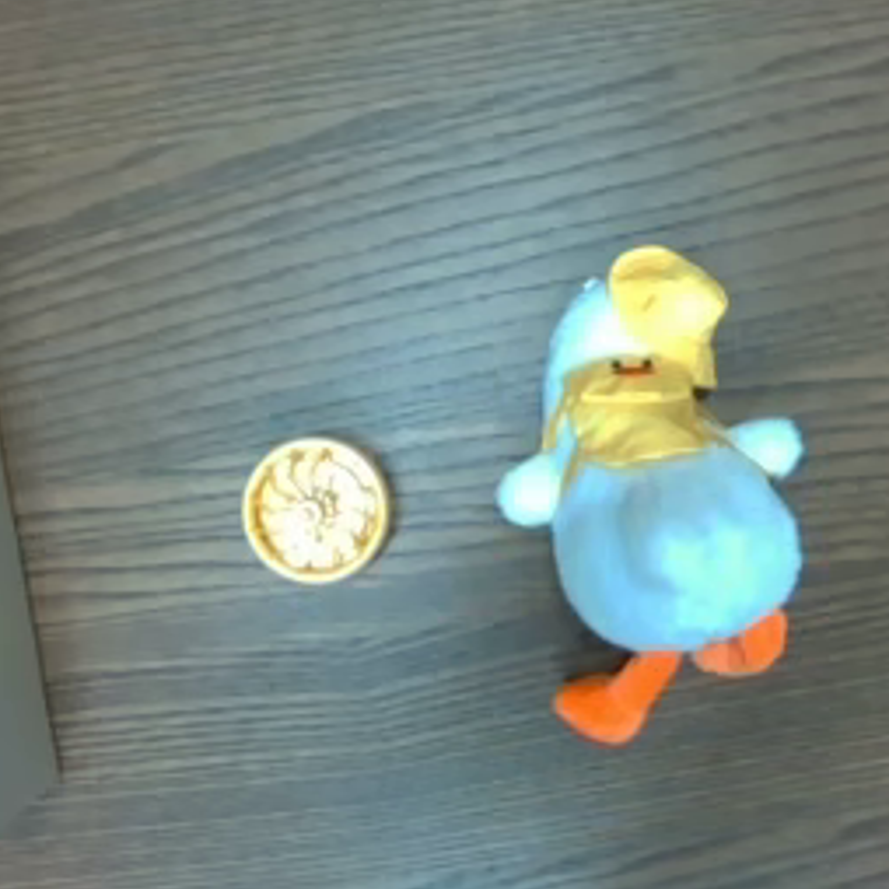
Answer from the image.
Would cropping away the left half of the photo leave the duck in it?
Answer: yes
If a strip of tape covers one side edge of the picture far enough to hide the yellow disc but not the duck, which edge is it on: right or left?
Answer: left
